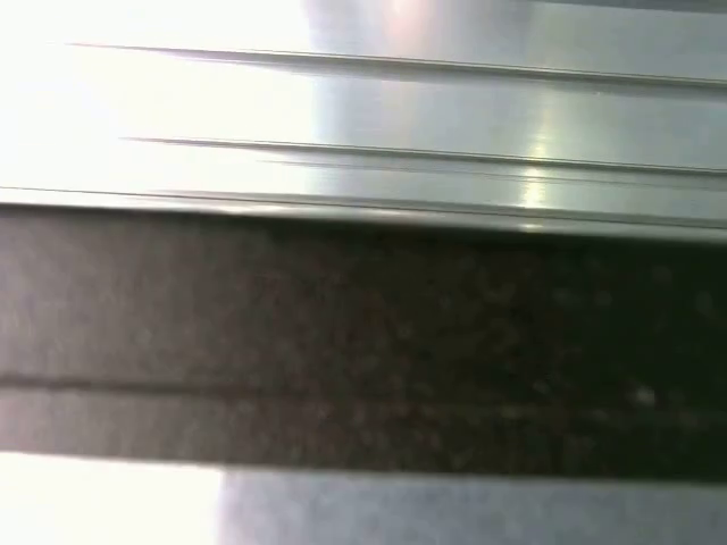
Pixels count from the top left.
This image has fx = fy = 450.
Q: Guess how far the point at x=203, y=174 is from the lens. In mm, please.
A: 192mm
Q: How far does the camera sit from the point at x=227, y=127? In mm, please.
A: 191mm
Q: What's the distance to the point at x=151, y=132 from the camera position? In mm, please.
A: 190mm
